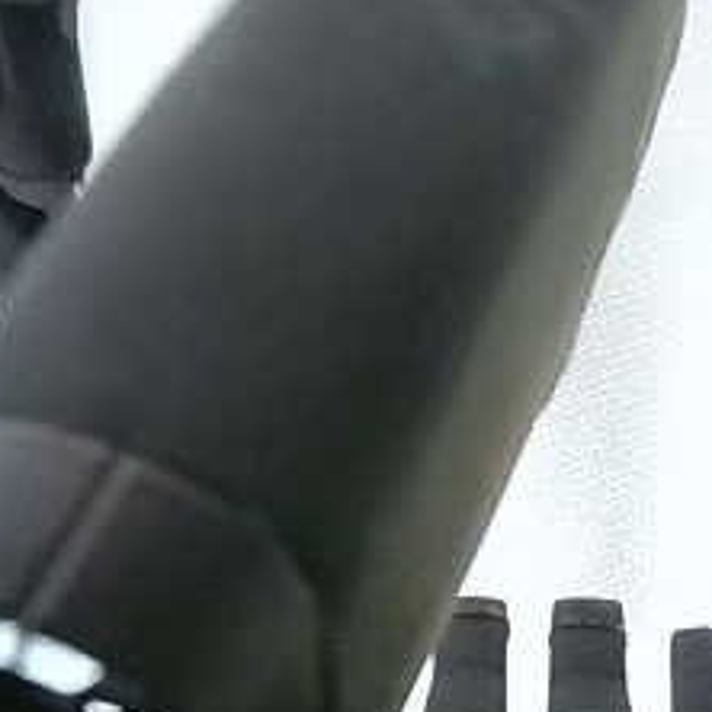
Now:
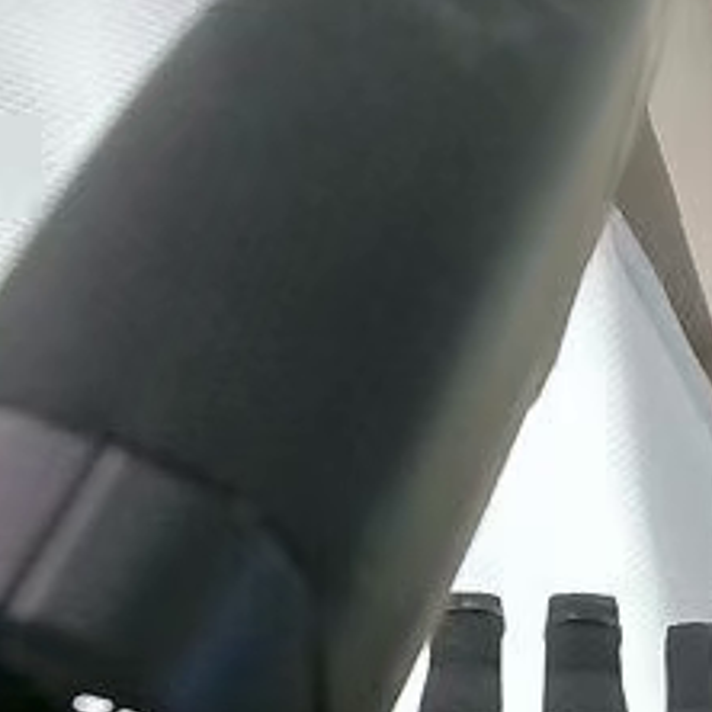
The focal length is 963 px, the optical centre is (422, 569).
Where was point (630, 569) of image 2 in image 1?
out of view
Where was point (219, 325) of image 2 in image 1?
on the gripper
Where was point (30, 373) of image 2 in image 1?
on the gripper
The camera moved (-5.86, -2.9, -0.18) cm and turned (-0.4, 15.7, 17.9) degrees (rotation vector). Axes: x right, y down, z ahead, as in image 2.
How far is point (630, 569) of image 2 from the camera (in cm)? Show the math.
In image 1: out of view, so can't triangulate
Estimated depth ≈ 45.2 cm
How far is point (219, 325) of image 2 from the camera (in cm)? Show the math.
In image 1: it moves with the camera, so can't triangulate
Estimated depth ≈ 5.7 cm
